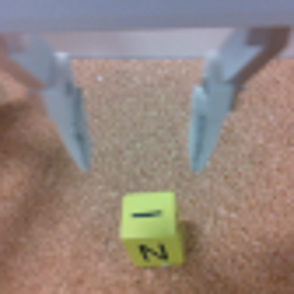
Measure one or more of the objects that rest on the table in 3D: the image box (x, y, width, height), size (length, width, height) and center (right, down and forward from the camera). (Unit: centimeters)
yellow cube: [119, 192, 67, 74]; [3.7, 3.3, 3.8]; [0.5, 5.5, 24.3] cm

